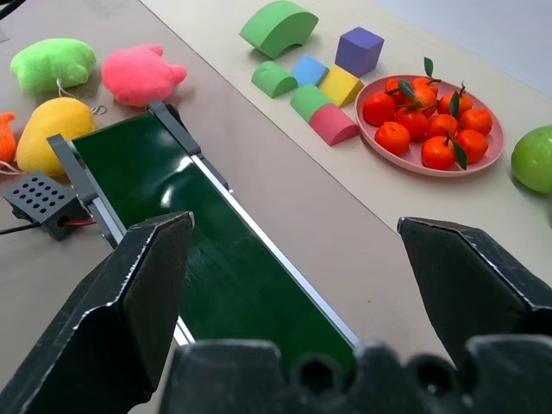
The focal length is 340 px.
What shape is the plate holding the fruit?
The plate is round.
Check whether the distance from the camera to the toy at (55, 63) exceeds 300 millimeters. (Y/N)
Y
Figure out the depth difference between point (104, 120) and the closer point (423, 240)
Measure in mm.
358 millimeters
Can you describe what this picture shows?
A robot gripper is above a small green conveyor belt on a table, with plush toys to the left and colourful blocks, a plate of small orange-red fruit and a green fruit towards the upper right.
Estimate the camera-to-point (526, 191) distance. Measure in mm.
408 millimeters
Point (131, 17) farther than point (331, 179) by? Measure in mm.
217 millimeters
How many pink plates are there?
There is one pink plate.
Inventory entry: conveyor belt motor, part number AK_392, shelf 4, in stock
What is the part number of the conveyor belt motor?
The part number is AK_392.
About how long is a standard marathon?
A standard marathon is about 42.2 kilometres long.
